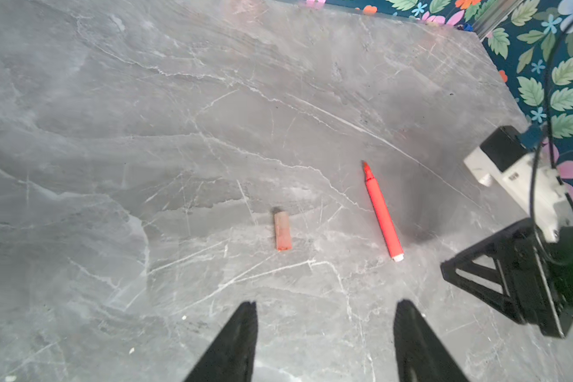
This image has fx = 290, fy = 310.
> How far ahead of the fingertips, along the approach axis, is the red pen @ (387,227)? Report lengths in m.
0.222 m
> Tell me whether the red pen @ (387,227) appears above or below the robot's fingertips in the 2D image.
above
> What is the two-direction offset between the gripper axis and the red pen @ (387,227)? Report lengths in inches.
3.0 in right; 6.0 in down
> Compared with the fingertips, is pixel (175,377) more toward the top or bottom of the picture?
bottom
